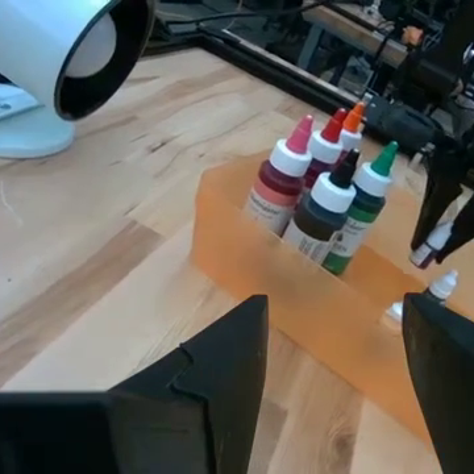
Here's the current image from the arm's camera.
Is 54 centimetres more than the distance from the fingertips to the small bottle at <421, 256>? Reply YES or NO.

YES

